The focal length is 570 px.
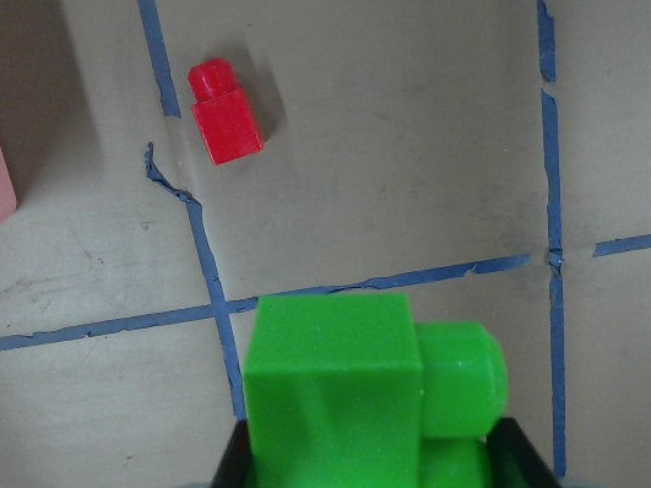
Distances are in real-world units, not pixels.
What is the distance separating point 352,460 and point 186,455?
0.348m

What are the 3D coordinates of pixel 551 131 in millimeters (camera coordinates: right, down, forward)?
(148, -73, 371)

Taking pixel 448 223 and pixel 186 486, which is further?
pixel 186 486

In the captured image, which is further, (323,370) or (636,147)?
(636,147)

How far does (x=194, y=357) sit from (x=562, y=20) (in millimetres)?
332

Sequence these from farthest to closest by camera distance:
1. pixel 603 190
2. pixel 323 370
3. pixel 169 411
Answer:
1. pixel 169 411
2. pixel 603 190
3. pixel 323 370

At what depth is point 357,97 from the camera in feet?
1.179

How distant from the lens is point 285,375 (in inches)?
4.76

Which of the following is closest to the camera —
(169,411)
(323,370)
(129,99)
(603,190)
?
(323,370)

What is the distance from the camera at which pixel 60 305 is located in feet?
1.302

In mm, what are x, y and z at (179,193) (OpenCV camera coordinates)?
(-95, -33, 373)

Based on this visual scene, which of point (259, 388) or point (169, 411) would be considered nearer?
point (259, 388)

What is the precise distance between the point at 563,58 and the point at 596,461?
31.5 cm

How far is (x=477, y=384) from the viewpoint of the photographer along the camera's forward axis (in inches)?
5.07

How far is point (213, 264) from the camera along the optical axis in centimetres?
39.1

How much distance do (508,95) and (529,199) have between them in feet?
0.236

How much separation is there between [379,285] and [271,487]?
0.274 metres

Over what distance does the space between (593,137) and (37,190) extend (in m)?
0.365

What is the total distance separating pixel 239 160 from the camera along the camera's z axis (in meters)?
0.370

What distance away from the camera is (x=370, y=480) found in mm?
131

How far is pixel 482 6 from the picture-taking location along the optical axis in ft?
1.133

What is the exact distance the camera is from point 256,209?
0.380 m

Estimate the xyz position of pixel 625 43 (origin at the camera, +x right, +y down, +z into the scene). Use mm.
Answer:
(189, -126, 355)
